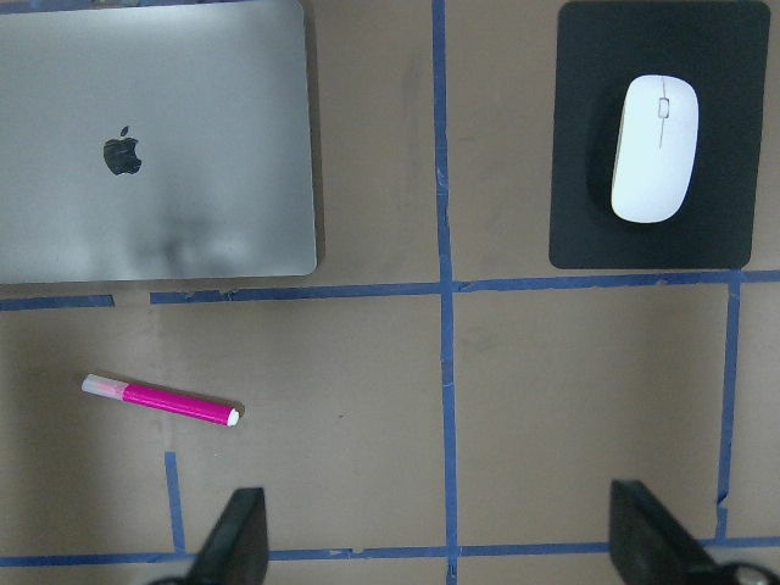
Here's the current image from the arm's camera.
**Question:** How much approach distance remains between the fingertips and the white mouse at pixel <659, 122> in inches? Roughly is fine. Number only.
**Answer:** 11

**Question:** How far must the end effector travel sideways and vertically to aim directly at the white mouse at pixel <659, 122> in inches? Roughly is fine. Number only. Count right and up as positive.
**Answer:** 7, 6

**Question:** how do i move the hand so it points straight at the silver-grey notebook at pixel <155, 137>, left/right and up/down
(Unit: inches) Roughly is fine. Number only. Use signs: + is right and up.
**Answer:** -8, 6

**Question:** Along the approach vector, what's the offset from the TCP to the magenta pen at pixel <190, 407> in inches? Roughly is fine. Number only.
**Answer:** 13

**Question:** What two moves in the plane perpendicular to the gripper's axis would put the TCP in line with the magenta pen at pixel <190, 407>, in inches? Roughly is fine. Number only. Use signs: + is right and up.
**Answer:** -7, -3

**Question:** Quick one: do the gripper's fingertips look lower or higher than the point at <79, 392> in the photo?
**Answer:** lower

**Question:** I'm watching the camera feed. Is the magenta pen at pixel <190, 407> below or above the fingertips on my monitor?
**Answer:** above

